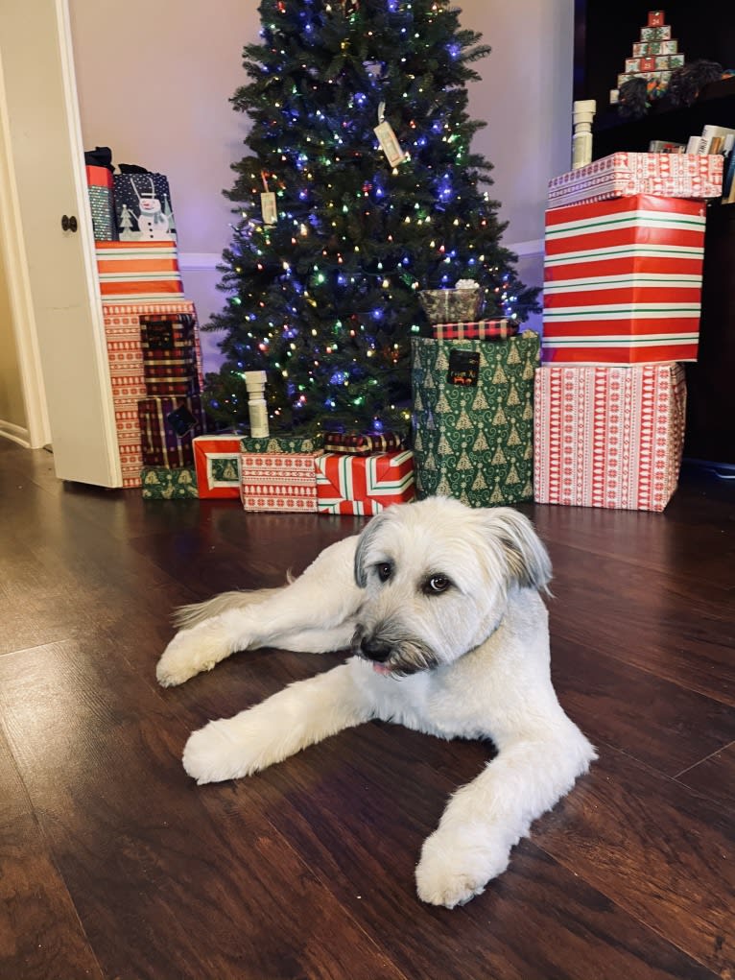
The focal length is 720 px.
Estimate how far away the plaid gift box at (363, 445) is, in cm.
288.3
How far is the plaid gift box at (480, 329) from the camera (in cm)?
267.4
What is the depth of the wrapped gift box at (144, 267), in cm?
326.0
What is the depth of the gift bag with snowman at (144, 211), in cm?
329.5
